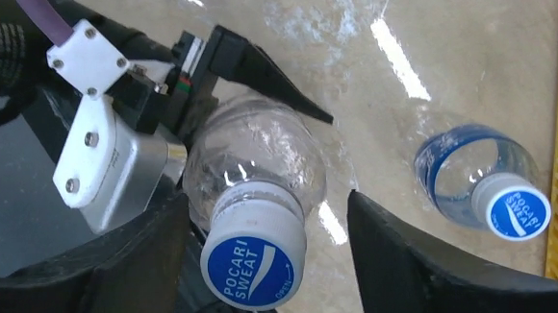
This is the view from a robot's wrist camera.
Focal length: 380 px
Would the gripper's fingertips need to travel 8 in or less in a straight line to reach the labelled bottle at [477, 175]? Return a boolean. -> true
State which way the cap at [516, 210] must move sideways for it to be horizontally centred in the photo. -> left
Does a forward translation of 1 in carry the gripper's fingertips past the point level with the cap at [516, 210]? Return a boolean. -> true
